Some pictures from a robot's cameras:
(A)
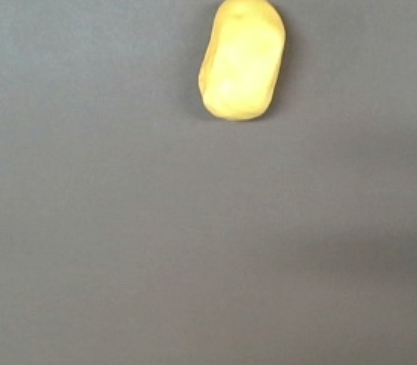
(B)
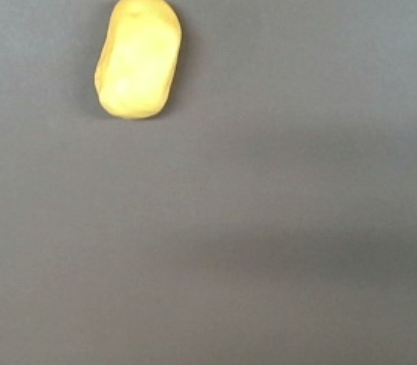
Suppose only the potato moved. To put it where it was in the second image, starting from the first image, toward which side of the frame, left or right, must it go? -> Left
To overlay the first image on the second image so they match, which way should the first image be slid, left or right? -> Left
